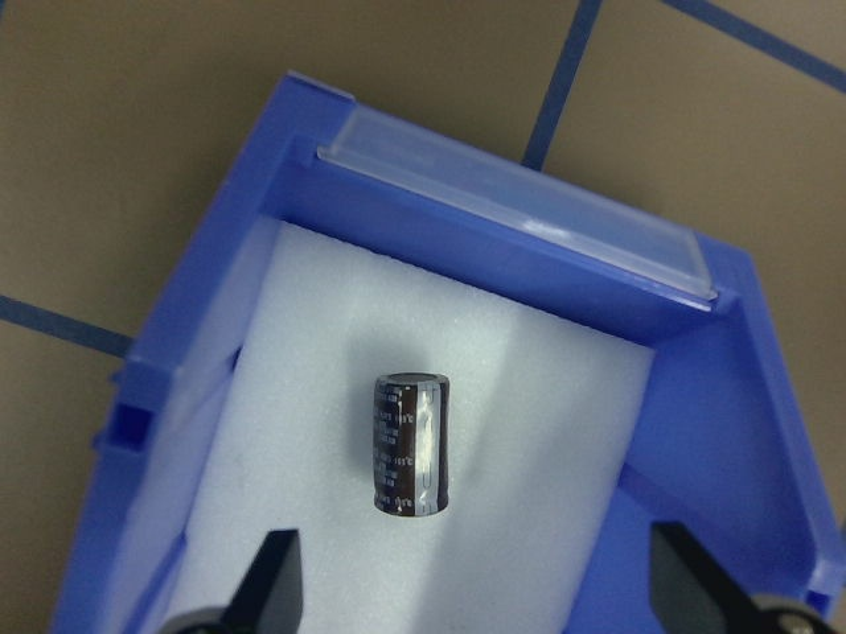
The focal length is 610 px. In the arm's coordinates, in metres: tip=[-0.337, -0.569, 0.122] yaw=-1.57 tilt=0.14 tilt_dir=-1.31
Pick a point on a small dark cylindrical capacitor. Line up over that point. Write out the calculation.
Small dark cylindrical capacitor: pixel (410, 402)
Going straight down, the gripper lands at: (432, 462)
Offset right in the image ≈ -0.008 m
Offset up in the image ≈ 0.024 m
Image right, in the arm's axes = (cos(yaw), sin(yaw)) = (cos(-1.57), sin(-1.57)) = (0.001, -1.000)
Image up, in the arm's axes = (-sin(yaw), cos(yaw)) = (1.000, 0.001)
Move = offset right · image right + offset up · image up = -0.008 · (0.001, -1.000) + 0.024 · (1.000, 0.001) = (0.024, 0.008) m
New position = tip + move = (-0.337, -0.569) + (0.024, 0.008) = (-0.313, -0.561) m
Length of the move = √(0.024² + 0.008²) = 0.025 m
Already lined up (within 0.02 m)? 0.025 ≥ 0.02, so no
